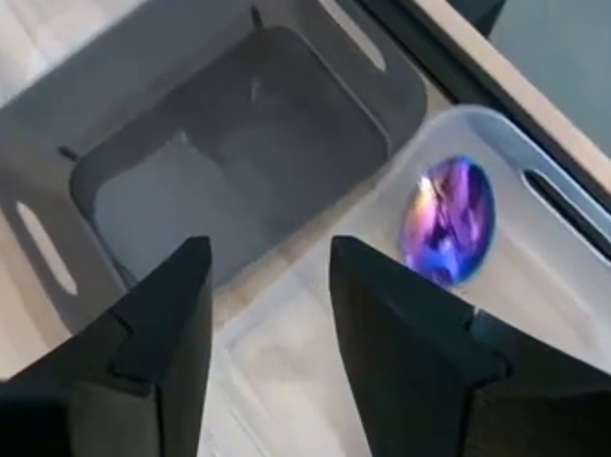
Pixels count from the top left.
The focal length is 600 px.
Determine whether the gripper is lined up with the dark grey plastic bin @ column 221, row 115 to a tolerance of 3 cm. -> No.
What depth would a depth sensor at the camera report for the dark grey plastic bin @ column 221, row 115? Round it. Tell me briefly. -> 37 cm from the camera.
